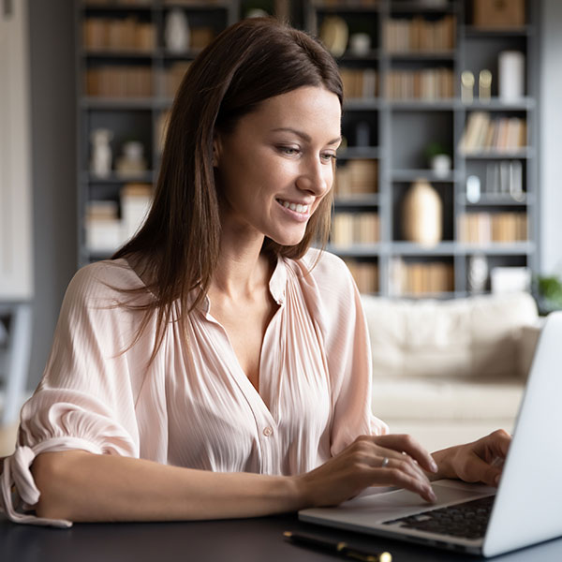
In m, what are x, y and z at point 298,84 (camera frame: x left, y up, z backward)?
(-0.03, 0.29, -1.29)

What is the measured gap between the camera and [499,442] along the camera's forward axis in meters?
1.12

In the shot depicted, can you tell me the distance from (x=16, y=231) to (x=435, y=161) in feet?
10.0

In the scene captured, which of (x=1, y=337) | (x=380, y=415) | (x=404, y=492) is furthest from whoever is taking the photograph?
(x=1, y=337)

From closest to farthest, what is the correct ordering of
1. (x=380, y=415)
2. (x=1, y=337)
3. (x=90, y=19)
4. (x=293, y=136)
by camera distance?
(x=293, y=136) → (x=380, y=415) → (x=1, y=337) → (x=90, y=19)

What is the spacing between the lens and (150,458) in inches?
51.7

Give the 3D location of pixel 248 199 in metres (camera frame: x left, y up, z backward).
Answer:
(0.05, 0.12, -1.31)

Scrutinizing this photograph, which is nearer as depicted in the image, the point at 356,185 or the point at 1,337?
the point at 1,337

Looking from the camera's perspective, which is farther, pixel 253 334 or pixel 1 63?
pixel 1 63

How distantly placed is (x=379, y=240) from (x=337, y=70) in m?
5.15

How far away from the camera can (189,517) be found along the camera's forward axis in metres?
1.00

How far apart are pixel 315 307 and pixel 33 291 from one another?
17.3 ft

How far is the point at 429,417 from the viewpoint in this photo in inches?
153

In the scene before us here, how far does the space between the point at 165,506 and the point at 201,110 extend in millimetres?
589

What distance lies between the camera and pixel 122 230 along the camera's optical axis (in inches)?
249

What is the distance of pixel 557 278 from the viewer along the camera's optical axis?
6.14m

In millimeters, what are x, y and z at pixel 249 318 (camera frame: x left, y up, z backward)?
(51, -62, -1443)

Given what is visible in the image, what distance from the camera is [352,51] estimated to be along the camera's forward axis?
6.34m

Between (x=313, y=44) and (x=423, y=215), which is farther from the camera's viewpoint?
(x=423, y=215)

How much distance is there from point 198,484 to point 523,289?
580 cm

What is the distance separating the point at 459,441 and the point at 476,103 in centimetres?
344

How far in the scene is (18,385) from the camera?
5.41m

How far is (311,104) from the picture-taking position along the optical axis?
1283mm
